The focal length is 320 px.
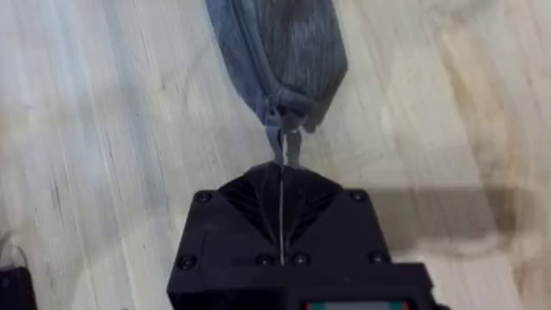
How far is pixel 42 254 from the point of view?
28.3cm

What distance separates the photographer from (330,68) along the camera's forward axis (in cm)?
21.9

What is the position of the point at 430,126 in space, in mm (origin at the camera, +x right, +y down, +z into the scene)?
(106, -17, 221)

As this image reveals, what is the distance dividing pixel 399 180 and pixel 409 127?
0.04m

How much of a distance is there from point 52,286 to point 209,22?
269mm

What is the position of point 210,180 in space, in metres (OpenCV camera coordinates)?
(-0.055, 0.024, 0.252)

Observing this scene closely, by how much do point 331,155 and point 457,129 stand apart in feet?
0.29

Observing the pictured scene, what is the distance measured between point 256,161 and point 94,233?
15.9cm

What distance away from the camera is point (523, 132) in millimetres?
209

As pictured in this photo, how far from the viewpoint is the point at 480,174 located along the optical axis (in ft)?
0.70

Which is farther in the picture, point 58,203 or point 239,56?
point 58,203

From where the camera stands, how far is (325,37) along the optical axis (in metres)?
0.22

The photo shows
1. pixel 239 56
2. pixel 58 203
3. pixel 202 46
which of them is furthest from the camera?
pixel 58 203

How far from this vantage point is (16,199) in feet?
0.95

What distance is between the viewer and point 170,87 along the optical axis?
26.2 centimetres

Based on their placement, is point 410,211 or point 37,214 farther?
point 37,214

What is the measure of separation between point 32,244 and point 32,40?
18.8 cm

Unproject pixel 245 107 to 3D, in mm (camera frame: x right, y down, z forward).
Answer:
(-26, -34, 248)

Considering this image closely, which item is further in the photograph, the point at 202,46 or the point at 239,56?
the point at 202,46

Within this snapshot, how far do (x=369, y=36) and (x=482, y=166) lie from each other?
0.12m

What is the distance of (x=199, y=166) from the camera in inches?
10.02

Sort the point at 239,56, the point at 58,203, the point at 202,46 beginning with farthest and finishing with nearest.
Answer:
the point at 58,203
the point at 202,46
the point at 239,56

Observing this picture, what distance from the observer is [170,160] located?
0.26m
